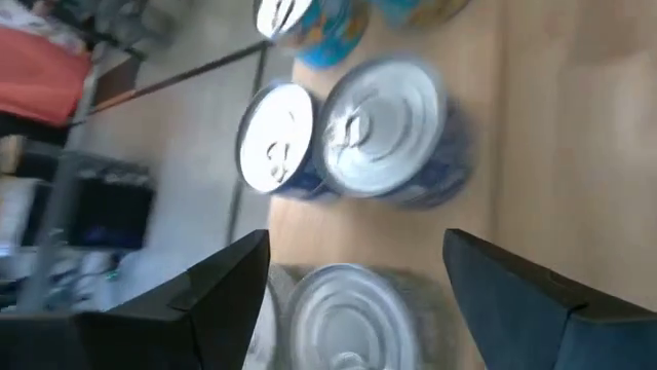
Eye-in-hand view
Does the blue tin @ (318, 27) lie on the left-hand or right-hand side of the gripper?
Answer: left
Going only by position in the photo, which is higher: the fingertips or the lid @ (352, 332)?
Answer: the fingertips
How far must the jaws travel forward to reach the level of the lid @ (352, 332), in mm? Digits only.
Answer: 37
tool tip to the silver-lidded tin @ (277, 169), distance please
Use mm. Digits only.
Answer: 132
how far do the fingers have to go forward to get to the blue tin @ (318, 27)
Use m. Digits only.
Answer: 0.189
